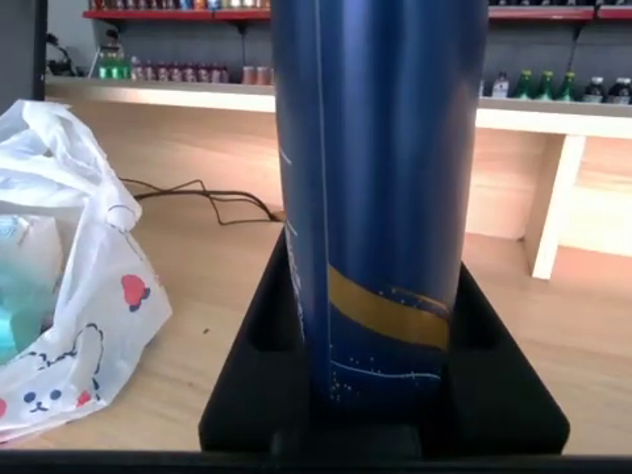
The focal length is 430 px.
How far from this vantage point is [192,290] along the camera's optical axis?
17.63 inches

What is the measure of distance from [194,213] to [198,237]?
7.8cm

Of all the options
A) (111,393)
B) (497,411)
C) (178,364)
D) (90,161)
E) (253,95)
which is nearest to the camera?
(497,411)

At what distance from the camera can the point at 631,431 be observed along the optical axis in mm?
287

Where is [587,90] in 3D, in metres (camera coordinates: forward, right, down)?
(1.638, 1.051, -0.567)

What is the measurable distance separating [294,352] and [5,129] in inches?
19.11

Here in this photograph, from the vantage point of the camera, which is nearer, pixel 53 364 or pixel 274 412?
pixel 274 412

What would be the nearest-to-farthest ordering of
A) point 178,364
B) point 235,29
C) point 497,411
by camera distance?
point 497,411 → point 178,364 → point 235,29

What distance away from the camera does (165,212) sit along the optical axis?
0.635 metres

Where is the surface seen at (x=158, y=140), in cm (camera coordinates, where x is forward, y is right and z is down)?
(69.6, -24.8, -15.3)

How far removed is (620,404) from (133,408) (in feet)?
1.144

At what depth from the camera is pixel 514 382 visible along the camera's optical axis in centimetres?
7.1

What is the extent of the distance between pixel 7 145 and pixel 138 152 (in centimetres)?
28.8

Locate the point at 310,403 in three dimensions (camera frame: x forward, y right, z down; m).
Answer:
(0.071, -0.001, 0.027)

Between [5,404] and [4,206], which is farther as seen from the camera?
[4,206]

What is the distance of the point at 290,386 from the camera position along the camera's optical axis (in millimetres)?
72

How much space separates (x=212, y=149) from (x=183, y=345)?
382mm

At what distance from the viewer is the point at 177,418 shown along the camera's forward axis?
297mm

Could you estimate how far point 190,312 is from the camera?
1.347ft

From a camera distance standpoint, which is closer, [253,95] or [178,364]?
[178,364]

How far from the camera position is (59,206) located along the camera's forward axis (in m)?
0.446

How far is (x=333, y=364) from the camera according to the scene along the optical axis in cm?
6.8

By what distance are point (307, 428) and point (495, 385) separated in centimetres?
3.2
